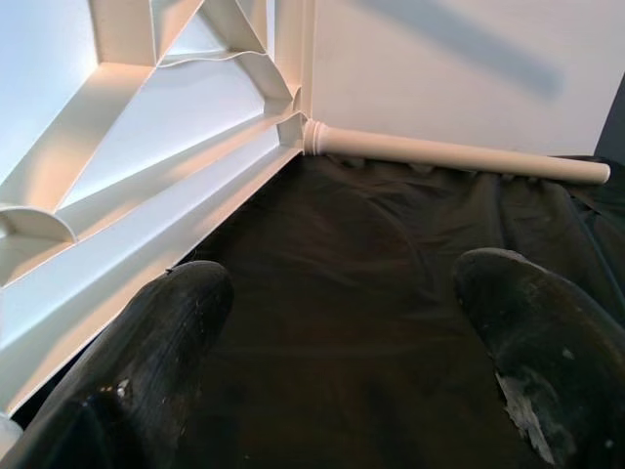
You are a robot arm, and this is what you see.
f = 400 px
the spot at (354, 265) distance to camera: 313 millimetres
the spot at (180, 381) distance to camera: 70 millimetres
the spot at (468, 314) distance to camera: 96 millimetres
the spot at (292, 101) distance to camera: 569 millimetres
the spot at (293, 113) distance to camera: 570 millimetres
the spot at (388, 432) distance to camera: 172 millimetres
